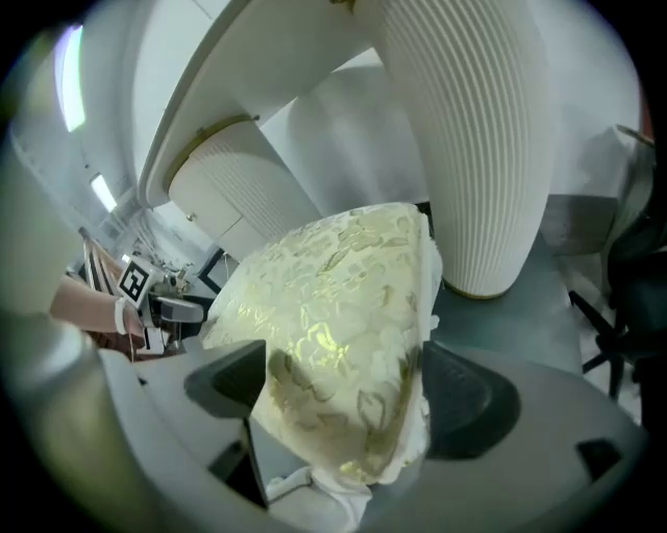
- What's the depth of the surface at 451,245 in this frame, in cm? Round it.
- It's 34 cm away.
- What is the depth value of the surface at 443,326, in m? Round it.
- I'd say 0.41 m.
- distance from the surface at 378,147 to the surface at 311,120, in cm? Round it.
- 32 cm
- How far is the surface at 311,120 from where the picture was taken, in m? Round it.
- It's roughly 0.53 m from the lens.
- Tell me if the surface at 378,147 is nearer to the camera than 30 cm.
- no
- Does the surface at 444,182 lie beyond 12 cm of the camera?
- yes
